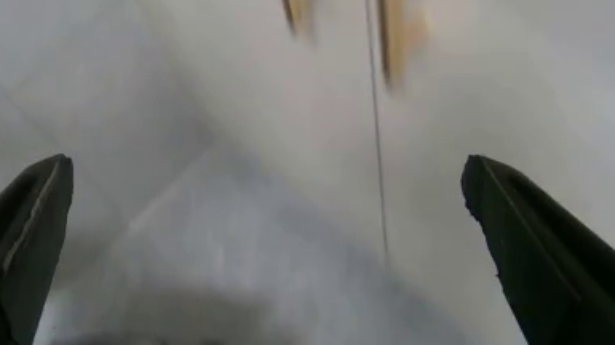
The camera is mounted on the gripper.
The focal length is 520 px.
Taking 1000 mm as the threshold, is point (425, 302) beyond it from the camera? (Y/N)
N
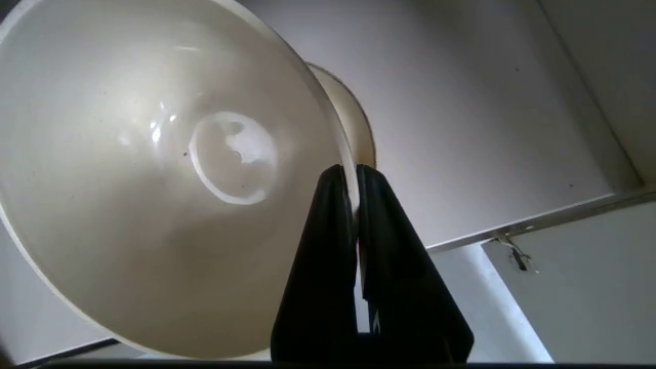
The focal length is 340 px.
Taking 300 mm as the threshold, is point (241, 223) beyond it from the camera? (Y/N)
N
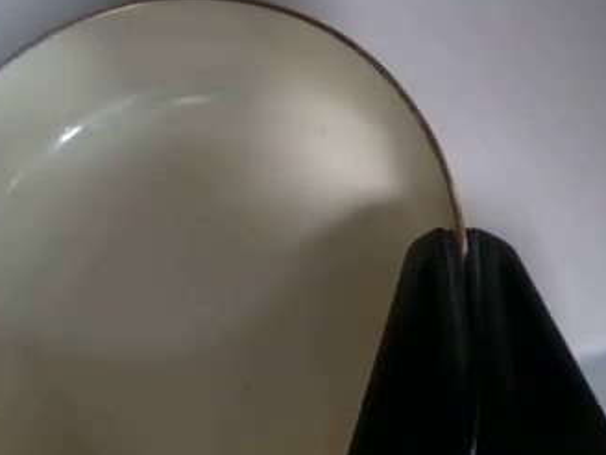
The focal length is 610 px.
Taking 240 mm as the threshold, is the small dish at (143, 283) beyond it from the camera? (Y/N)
N
